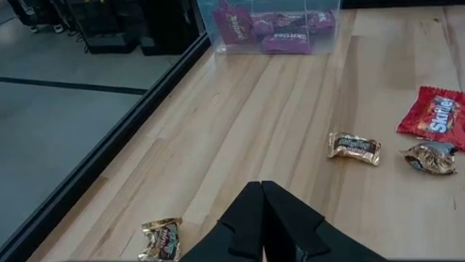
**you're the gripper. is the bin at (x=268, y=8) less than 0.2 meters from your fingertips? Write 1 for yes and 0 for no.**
0

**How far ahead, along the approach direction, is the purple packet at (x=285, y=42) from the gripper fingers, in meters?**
Estimated 0.423 meters.

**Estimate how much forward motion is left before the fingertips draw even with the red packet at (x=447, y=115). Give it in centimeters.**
Approx. 21.8 centimeters.

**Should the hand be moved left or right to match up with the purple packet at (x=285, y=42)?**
I'm going with right.

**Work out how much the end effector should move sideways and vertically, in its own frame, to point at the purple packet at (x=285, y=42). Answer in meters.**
Shift 0.079 meters right and 0.040 meters up.

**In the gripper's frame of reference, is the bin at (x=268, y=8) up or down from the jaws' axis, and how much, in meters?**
The up/down offset of the bin at (x=268, y=8) from the tool axis, in the gripper's frame, is 0.090 meters up.

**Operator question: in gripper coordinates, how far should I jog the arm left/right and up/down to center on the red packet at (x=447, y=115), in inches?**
Move the gripper 8.7 inches right and 1.1 inches down.

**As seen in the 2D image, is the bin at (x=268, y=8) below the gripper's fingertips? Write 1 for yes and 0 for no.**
0.

